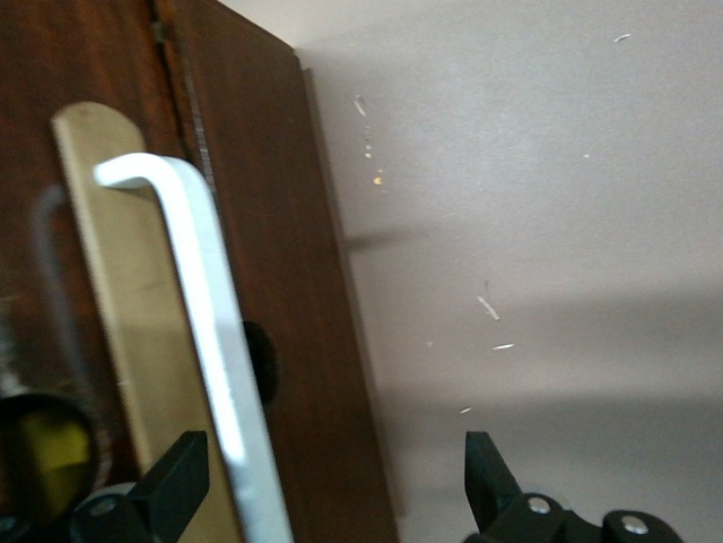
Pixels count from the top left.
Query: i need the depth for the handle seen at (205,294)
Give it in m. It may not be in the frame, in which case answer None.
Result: 0.129 metres
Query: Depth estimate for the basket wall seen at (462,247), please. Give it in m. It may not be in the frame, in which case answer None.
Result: None
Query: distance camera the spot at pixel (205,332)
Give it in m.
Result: 0.130 metres
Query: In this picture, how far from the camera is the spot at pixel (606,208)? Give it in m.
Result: 0.223 metres
